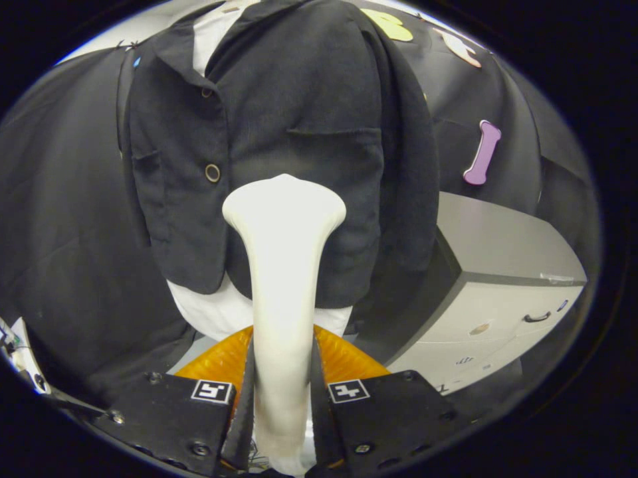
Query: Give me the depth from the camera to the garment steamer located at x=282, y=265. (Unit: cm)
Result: About 12.4 centimeters
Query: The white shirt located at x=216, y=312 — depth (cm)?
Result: About 31.2 centimeters
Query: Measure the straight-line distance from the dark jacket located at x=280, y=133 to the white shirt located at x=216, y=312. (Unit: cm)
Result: About 32.2 centimeters
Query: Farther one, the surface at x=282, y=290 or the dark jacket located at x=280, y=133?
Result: The dark jacket located at x=280, y=133
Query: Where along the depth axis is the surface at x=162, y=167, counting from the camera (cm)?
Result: About 20.5 centimeters
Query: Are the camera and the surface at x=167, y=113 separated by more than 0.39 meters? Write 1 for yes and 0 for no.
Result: 0
